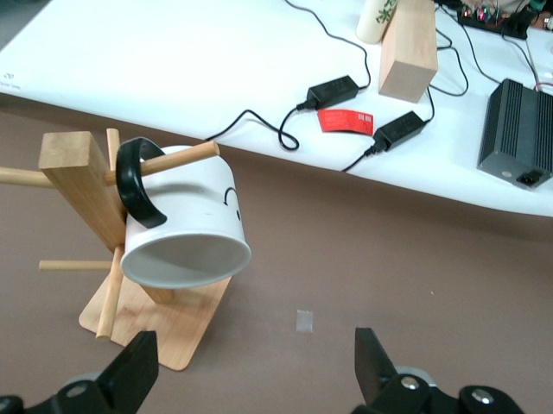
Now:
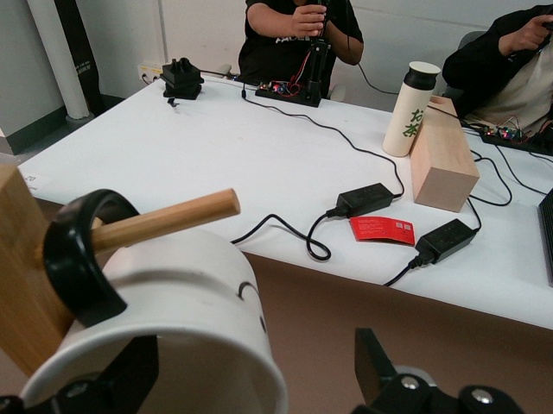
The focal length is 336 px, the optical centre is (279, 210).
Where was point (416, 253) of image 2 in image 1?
[373, 142]
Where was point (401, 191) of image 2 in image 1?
[367, 83]
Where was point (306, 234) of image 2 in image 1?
[278, 127]
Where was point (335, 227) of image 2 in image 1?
[304, 119]
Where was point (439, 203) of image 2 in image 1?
[400, 95]
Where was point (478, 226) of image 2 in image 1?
[430, 117]
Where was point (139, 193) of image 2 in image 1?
[121, 90]
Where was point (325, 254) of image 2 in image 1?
[294, 145]
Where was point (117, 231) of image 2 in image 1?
[151, 164]
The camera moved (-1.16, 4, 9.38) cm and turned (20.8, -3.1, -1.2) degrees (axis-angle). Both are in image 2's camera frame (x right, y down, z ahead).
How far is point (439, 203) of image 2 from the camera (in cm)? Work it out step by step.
In image 1: (400, 95)
Lens distortion: small
With the camera's turn undone = (400, 95) rotated by (-20.8, 3.1, 1.2) degrees = (415, 223)
Parallax in x = 415 - 439 = -24 px
Pixels from centre = 415 - 279 = 136 px
Depth = (focal length · move right - pixels from centre · move ahead) / parallax = (336 · (-1.16) - 136 · 9.38) / (-24) = (-389.76 - 1275.68) / (-24) = -1665.44 / (-24) = 69.4 cm
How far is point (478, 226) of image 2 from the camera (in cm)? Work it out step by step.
In image 1: (430, 117)
Lens distortion: small
With the camera's turn undone = (430, 117) rotated by (-20.8, 3.1, 1.2) degrees = (448, 244)
Parallax in x = 448 - 478 = -30 px
Pixels from centre = 448 - 279 = 169 px
Depth = (focal length · move right - pixels from centre · move ahead) / parallax = (336 · (-1.16) - 169 · 9.38) / (-30) = (-389.76 - 1585.22) / (-30) = -1974.98 / (-30) = 65.8 cm
